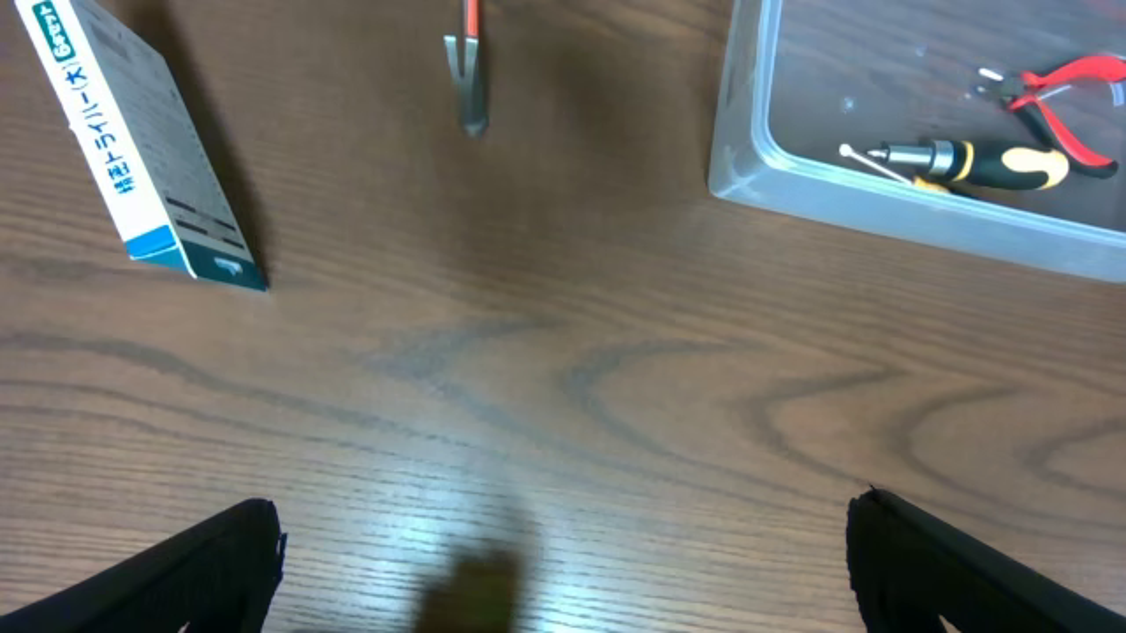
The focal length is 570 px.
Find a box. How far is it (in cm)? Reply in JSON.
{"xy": [108, 71], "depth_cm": 25.4}
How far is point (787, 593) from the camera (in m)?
0.34
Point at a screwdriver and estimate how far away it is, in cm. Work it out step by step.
Location: (1003, 166)
Endpoints: (870, 150), (1067, 172)
Apparent span = √((1067 - 870)² + (172 - 150)²) = 198 px
Actual span ≈ 12.1 cm
Depth = focal length × actual span / apparent span = 570 × 12.1 / 198 = 34.8 cm
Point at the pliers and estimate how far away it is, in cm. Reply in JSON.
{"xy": [1017, 88], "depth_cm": 38.0}
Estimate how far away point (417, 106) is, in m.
0.33
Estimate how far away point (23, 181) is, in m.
0.30
